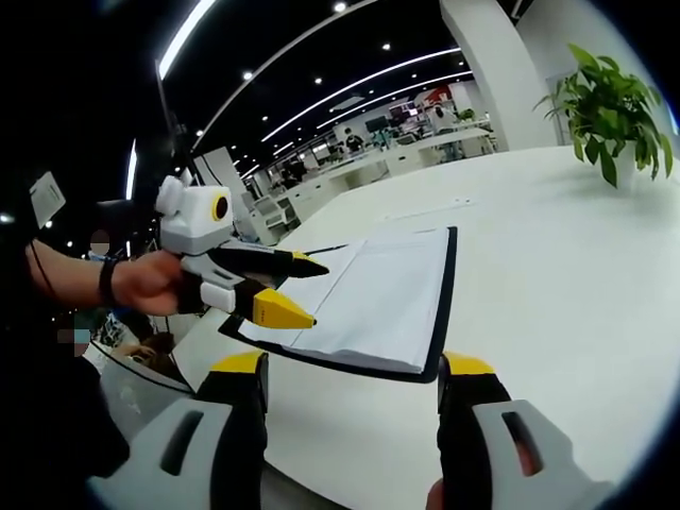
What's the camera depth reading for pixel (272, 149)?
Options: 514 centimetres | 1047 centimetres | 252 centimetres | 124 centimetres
514 centimetres
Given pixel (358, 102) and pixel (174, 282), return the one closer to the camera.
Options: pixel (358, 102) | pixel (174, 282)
pixel (174, 282)
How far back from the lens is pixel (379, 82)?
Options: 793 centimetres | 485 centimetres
485 centimetres
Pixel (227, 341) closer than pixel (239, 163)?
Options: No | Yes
Yes
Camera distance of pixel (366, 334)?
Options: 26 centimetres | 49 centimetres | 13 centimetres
26 centimetres
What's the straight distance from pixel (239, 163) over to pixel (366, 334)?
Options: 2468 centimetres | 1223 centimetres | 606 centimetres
606 centimetres
